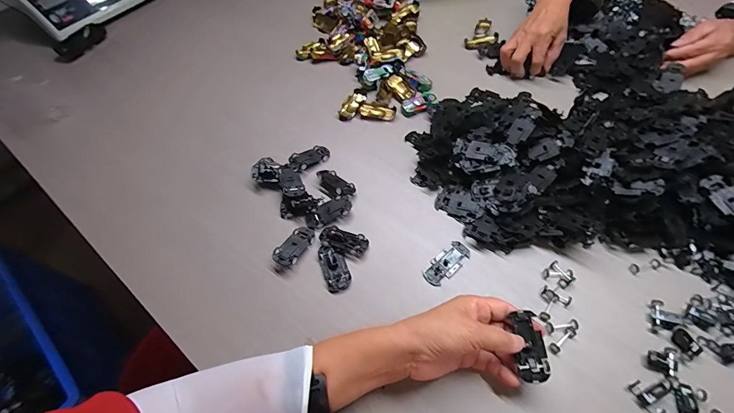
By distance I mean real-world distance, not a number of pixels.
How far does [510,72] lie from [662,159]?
0.935ft

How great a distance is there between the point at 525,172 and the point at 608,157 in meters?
0.10

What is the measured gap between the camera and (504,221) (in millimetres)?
439

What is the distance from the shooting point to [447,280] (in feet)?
1.39

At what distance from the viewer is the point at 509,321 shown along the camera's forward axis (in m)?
0.35

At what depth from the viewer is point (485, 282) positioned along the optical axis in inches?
16.56

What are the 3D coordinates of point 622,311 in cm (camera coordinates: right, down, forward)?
(28.3, 11.7, 38.5)

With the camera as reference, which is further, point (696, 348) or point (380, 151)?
point (380, 151)

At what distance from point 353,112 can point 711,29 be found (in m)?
0.59

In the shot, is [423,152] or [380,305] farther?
[423,152]

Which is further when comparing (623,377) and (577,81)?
(577,81)

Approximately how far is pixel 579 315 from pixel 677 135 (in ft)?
0.84

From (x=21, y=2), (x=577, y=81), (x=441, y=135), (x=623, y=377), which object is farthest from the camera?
(x=21, y=2)

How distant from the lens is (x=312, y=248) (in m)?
0.46

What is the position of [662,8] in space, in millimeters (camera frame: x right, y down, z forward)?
(574, -383, 674)

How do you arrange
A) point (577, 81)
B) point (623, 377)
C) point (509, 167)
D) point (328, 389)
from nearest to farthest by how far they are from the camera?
point (328, 389), point (623, 377), point (509, 167), point (577, 81)

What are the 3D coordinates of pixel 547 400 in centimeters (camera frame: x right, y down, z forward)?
(17.8, 19.1, 34.3)

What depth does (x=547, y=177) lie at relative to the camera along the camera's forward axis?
462 millimetres

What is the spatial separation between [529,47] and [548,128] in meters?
0.20

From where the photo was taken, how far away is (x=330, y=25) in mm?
737

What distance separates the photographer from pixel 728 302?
14.93 inches

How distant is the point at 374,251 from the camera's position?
45.2cm

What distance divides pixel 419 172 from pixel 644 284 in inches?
11.82
